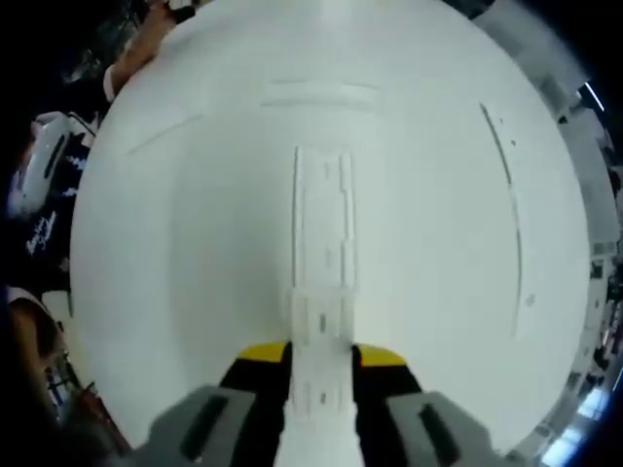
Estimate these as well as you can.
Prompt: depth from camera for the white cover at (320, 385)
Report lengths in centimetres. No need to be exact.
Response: 11 cm

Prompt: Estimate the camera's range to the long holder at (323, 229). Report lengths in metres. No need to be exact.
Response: 0.13 m

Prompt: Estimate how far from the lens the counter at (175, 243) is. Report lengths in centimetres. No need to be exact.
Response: 12 cm

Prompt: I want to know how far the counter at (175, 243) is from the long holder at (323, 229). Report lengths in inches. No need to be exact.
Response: 4 in

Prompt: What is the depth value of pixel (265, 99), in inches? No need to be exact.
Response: 5 in

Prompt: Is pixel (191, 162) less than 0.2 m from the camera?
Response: yes

